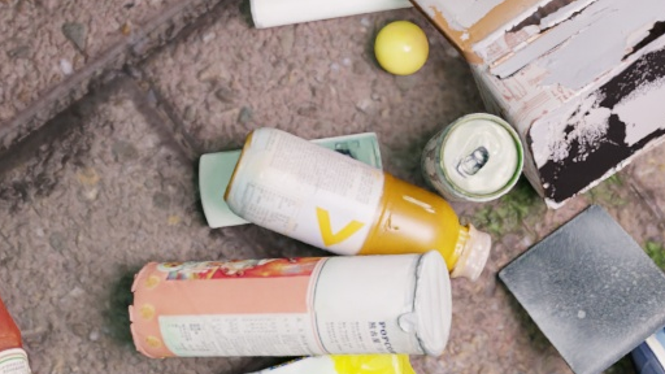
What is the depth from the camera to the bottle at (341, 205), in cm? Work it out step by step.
Edge pixels: (236, 164), (487, 262)
Physical size across the view ≈ 19.1 cm
Size in the image = √((487 − 236)² + (262 − 164)²) = 269 px
Focal length ≈ 1190 px
Distance from the camera = focal length × physical size ÷ size in the image = 1190 × 19.1 ÷ 269 = 84.5 cm
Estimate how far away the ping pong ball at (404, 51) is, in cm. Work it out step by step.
Edge pixels: (401, 19), (401, 76)
Physical size across the view ≈ 4.2 cm
Size in the image = 76 − 19 = 57 px
Distance from the camera = focal length × physical size ÷ size in the image = 1190 × 4.2 ÷ 57 = 87.7 cm
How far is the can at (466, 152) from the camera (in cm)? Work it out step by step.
Edge pixels: (421, 159), (523, 158)
Physical size across the view ≈ 7.2 cm
Size in the image = √((523 − 421)² + (159 − 158)²) = 102 px
Distance from the camera = focal length × physical size ÷ size in the image = 1190 × 7.2 ÷ 102 = 84.0 cm
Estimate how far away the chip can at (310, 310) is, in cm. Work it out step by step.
Edge pixels: (128, 308), (452, 302)
Physical size across the view ≈ 22.4 cm
Size in the image = √((452 − 128)² + (308 − 302)²) = 324 px
Distance from the camera = focal length × physical size ÷ size in the image = 1190 × 22.4 ÷ 324 = 82.3 cm
